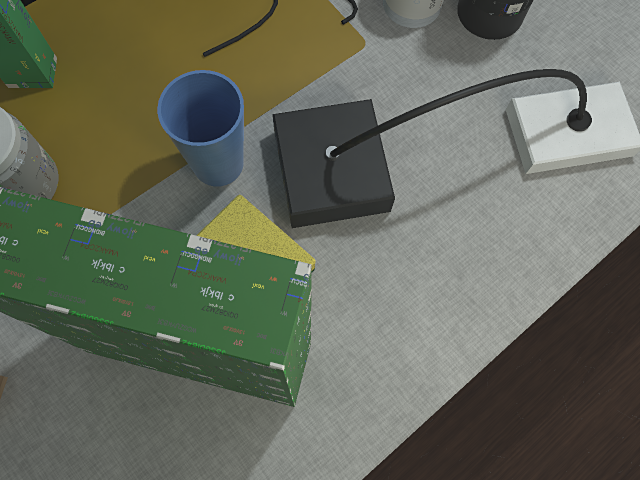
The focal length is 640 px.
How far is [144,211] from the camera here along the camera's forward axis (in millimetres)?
643

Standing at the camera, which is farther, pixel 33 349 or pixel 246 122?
pixel 246 122

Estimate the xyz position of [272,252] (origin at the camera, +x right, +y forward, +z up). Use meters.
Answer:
(-0.045, 0.602, -0.012)

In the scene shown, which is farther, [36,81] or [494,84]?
[36,81]

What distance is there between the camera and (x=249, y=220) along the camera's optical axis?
2.008ft

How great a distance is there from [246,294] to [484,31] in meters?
0.498

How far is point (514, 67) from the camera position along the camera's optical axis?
0.704m

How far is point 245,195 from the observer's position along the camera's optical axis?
2.133ft

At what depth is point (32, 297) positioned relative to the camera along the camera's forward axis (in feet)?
1.113

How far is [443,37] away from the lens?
71.5 cm

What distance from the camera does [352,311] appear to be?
24.15 inches

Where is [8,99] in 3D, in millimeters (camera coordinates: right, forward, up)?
(-332, 681, 150)

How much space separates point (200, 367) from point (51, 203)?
152mm

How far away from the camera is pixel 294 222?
62.3cm

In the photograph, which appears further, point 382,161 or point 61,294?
point 382,161

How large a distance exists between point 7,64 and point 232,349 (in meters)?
0.473

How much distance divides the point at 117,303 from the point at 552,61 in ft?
1.863
